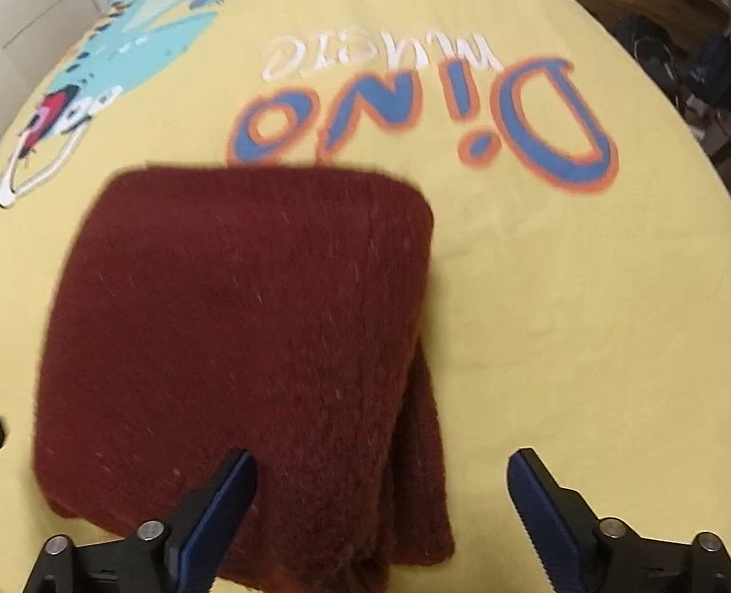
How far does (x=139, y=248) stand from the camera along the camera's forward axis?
0.182 m

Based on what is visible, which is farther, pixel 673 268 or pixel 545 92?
pixel 545 92

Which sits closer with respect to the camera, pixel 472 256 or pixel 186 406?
pixel 186 406

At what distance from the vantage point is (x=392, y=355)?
0.150 m

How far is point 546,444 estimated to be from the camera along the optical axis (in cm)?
18.8

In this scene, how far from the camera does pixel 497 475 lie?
186mm

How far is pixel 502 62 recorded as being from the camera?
34.8 centimetres

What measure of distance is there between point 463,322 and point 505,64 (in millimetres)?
328

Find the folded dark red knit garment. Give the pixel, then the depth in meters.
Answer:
(236,349), 0.152 meters

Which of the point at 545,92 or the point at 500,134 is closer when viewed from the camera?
the point at 500,134

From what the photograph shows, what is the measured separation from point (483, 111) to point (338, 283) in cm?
24.5

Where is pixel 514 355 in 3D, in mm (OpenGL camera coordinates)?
(90, -34, -210)

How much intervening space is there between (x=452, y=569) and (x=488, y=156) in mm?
292

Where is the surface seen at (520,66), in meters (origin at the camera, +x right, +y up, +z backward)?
(0.170, 0.275, -0.344)

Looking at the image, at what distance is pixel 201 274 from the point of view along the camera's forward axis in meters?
0.169

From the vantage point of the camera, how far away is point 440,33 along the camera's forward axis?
0.382 m

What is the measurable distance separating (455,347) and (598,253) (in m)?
0.134

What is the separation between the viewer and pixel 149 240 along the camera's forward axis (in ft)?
0.601
